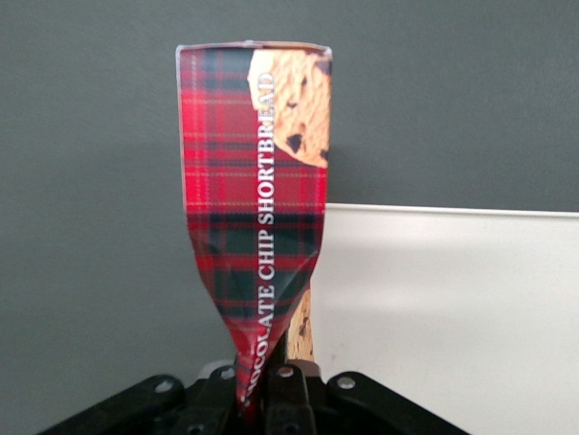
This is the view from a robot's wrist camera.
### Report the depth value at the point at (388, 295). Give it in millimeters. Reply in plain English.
The camera is separated from the point at (388, 295) by 301 mm.

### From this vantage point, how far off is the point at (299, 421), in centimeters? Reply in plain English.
The camera is separated from the point at (299, 421) by 8.7 cm.

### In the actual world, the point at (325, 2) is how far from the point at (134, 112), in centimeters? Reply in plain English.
Measured in 3D, the distance from the point at (325, 2) to the point at (134, 112) is 16.2 cm.

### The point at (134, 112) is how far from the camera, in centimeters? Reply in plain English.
The point at (134, 112) is at a depth of 28.0 cm.

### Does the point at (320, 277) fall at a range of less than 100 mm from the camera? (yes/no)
No

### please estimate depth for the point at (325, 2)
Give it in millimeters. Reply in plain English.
The z-distance from the camera to the point at (325, 2) is 266 mm.

